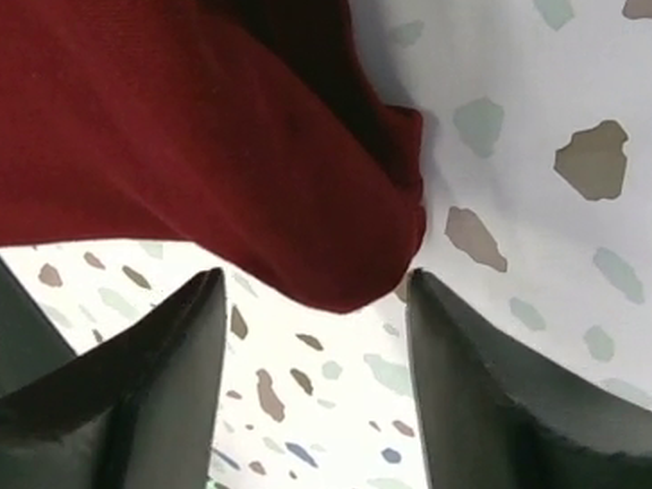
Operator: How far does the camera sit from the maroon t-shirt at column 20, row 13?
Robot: around 0.166 m
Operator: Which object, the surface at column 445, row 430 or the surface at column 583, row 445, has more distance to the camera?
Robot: the surface at column 445, row 430
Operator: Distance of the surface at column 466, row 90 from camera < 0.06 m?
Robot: no
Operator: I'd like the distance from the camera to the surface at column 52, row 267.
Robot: around 0.306 m
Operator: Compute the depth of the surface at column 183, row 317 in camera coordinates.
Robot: around 0.112 m
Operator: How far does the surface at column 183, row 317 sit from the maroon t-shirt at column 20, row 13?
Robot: around 0.100 m
